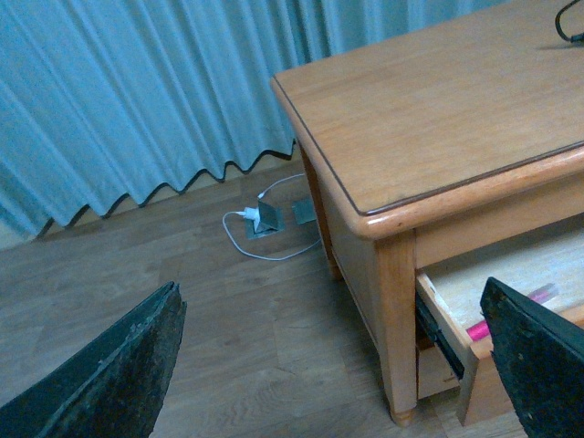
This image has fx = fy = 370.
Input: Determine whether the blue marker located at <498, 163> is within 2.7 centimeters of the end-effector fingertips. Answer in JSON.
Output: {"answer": null}
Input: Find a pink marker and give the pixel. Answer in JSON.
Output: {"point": [488, 323]}
